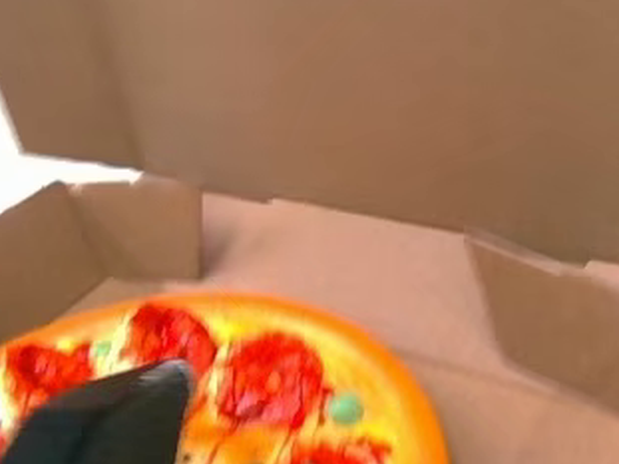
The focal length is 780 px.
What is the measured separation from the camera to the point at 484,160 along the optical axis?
0.251 meters

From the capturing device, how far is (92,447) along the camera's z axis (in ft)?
0.239

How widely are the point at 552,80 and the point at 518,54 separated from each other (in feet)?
0.040

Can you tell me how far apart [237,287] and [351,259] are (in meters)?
0.043

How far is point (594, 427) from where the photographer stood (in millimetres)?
209

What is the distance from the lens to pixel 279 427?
7.70 inches

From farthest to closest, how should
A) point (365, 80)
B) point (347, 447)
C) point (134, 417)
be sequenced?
point (365, 80), point (347, 447), point (134, 417)

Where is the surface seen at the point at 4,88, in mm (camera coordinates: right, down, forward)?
(-114, -53, 316)

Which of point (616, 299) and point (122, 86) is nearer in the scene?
point (616, 299)

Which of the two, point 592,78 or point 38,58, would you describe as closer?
point 592,78

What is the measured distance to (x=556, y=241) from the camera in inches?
9.85

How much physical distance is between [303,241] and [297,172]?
26 mm

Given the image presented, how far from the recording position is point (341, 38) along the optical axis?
25.6cm

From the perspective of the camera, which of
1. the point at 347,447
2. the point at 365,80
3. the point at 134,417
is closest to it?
the point at 134,417

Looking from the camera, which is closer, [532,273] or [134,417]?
[134,417]

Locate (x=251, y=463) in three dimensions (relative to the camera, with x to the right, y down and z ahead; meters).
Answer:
(-0.014, 0.056, 0.187)

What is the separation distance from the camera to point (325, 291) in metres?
0.277

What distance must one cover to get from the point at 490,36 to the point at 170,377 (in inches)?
6.42

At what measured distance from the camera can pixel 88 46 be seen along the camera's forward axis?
1.009 ft

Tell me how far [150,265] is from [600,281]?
17.1cm

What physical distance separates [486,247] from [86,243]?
0.511 feet

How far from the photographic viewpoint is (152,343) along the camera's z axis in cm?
22.6

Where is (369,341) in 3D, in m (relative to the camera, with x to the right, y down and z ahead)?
(0.017, 0.031, 0.217)
